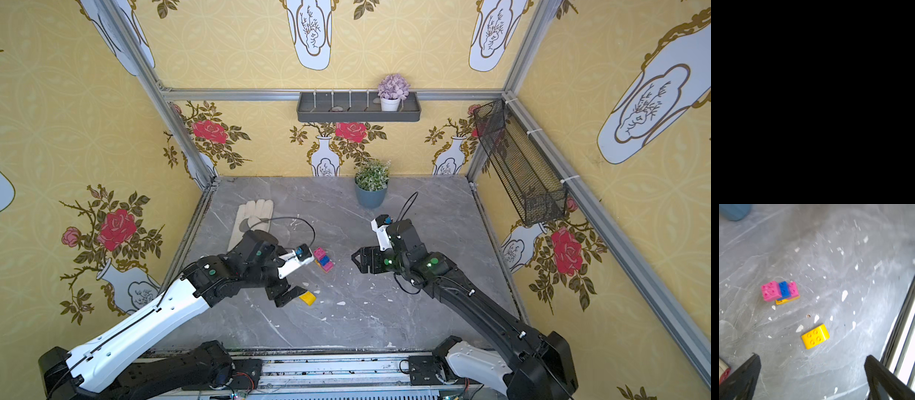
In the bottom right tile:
### What is the depth gap between the gripper fingertips and the loose yellow brick at pixel (815, 336), along the approach direction only in inches? Tell me briefly.
Around 5.1 inches forward.

### On which side, left or right, of the fingers is the loose yellow brick at pixel (815, 336)? Answer in a sentence.
It's right for the loose yellow brick at pixel (815, 336).

